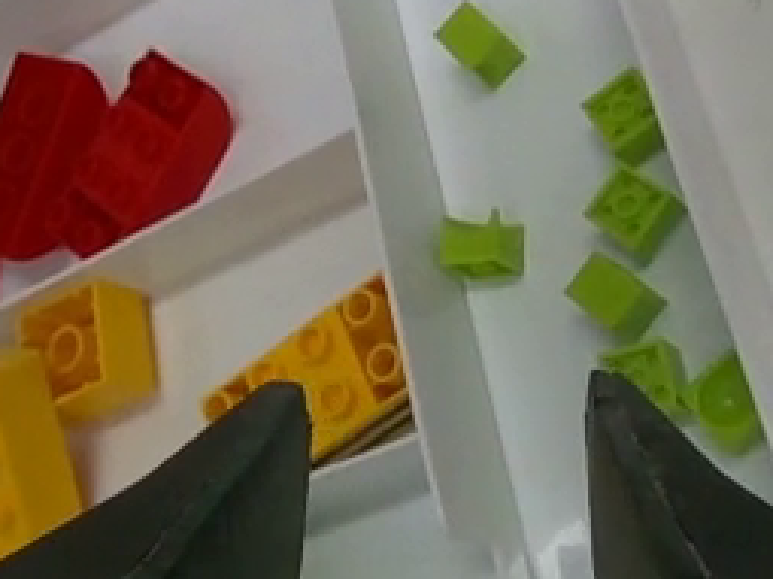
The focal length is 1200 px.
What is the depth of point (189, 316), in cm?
34.5
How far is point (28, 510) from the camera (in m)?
0.32
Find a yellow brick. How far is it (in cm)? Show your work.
Pixel: (89, 331)
Opposite edges: (70, 291), (123, 407)
Size in the image = √((123 − 70)² + (407 − 291)²) = 128 px
Real size ≈ 3.6 cm
Distance from the camera = focal length × real size / size in the image = 1200 × 3.6 / 128 = 33.8 cm
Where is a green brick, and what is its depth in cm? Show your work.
Pixel: (607, 292)
Opposite edges: (579, 269), (647, 324)
Size in the image = √((647 − 579)² + (324 − 269)²) = 87 px
Real size ≈ 2.0 cm
Distance from the camera = focal length × real size / size in the image = 1200 × 2.0 / 87 = 27.6 cm
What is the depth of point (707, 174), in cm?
27.9
